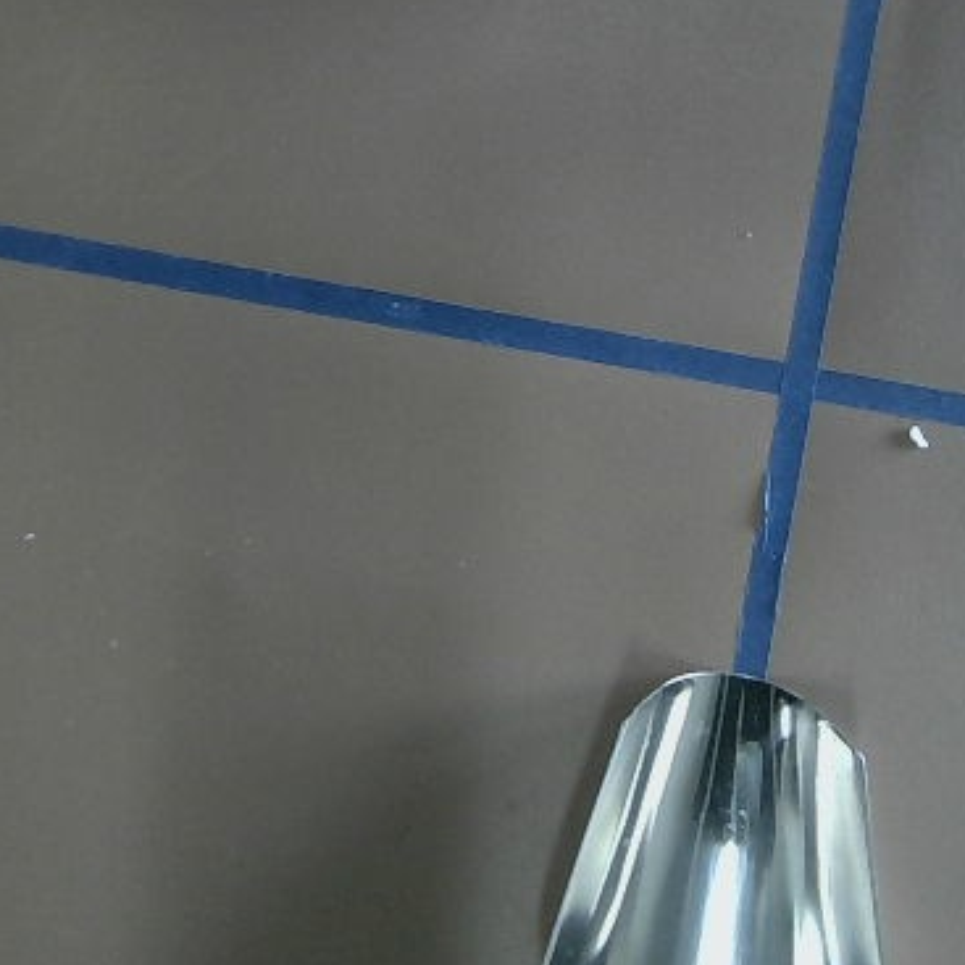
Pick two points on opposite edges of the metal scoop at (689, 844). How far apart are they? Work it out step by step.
Physical span ≈ 8.2 cm
Edges: (582, 844), (869, 844)
Span in the image = 869 - 582 = 287 px
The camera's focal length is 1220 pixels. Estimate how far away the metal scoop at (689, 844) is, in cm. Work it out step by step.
Distance from the camera = focal length × physical span / span in the image = 1220 × 8.2 / 287 = 34.9 cm
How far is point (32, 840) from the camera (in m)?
0.35
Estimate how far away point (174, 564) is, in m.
0.35
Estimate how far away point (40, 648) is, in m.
0.35
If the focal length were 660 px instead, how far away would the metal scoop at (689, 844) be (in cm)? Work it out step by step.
Distance from the camera = focal length × physical span / span in the image = 660 × 8.2 / 287 = 18.9 cm
